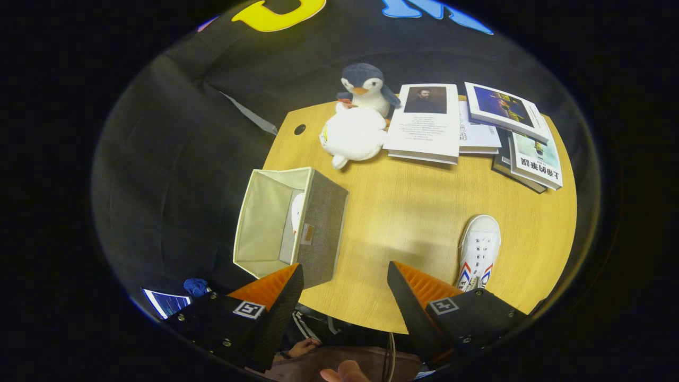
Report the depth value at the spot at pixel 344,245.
415 mm
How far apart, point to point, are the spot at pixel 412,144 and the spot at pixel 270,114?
868 mm
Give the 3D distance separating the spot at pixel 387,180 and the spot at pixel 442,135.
181 mm
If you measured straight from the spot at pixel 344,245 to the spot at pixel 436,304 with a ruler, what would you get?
359 mm
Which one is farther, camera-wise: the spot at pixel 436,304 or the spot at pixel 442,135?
the spot at pixel 442,135
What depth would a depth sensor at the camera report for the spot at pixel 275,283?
104 mm
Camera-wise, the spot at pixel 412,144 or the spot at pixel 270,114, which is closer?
the spot at pixel 412,144
